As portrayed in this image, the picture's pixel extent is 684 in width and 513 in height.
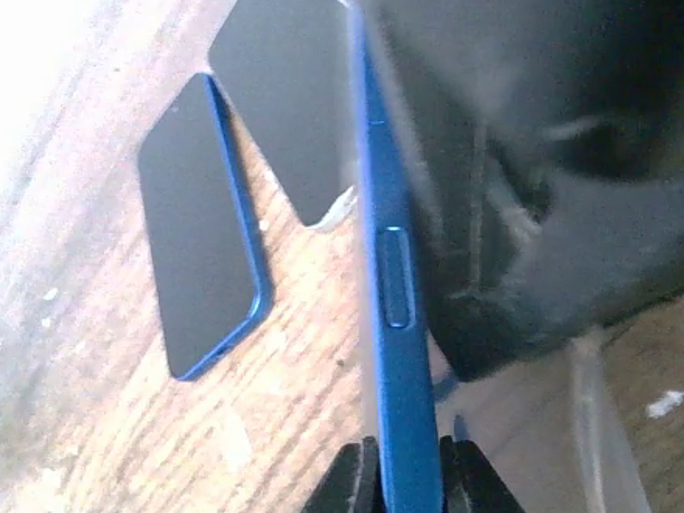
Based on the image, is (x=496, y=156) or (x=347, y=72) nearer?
(x=496, y=156)

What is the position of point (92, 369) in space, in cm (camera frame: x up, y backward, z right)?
(-6.3, -35.6, -13.9)

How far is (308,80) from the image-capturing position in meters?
0.253

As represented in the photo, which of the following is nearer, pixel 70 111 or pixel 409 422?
pixel 409 422

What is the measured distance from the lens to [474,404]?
6.78 inches

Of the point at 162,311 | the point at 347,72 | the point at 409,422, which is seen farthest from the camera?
the point at 162,311

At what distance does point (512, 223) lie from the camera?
0.290 ft

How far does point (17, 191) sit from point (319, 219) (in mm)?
400

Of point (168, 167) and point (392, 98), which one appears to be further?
point (168, 167)

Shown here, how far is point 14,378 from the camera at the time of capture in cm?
43.9

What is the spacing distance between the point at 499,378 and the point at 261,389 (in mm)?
108

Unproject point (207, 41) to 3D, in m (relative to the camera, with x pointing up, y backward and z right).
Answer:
(0.119, -0.347, -0.074)

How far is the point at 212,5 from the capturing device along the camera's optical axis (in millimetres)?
352

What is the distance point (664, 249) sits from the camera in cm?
4.1

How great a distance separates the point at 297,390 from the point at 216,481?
0.190ft

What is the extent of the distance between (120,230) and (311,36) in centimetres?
17.9

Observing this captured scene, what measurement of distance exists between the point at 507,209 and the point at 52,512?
353 mm

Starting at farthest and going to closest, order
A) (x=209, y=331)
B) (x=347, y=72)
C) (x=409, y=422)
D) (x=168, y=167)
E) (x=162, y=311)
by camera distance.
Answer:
1. (x=168, y=167)
2. (x=162, y=311)
3. (x=209, y=331)
4. (x=347, y=72)
5. (x=409, y=422)

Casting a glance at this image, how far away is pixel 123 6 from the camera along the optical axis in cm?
45.5

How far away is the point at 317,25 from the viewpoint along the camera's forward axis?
25.6 cm

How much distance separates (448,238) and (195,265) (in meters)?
0.211

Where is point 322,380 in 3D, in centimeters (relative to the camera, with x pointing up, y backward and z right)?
(-4.4, -22.0, -0.7)

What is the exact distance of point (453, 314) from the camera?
9.7cm
